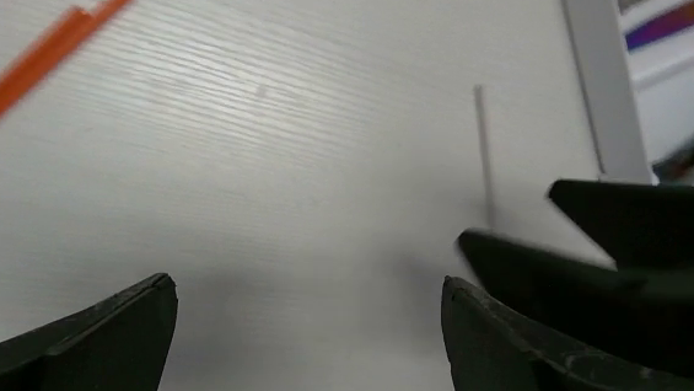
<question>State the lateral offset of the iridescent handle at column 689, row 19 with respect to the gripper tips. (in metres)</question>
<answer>0.267 metres to the right.</answer>
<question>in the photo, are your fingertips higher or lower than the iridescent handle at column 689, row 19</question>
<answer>The fingertips are lower in the photo.</answer>
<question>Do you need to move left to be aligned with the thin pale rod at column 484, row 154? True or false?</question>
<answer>False</answer>
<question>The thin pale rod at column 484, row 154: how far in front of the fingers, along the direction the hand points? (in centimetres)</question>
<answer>The thin pale rod at column 484, row 154 is 16.2 centimetres ahead.</answer>
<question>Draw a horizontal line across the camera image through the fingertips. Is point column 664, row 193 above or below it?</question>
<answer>Point column 664, row 193 appears above the fingertips in the camera image.</answer>
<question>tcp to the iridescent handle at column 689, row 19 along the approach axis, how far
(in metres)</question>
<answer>About 0.256 metres along the axis.</answer>
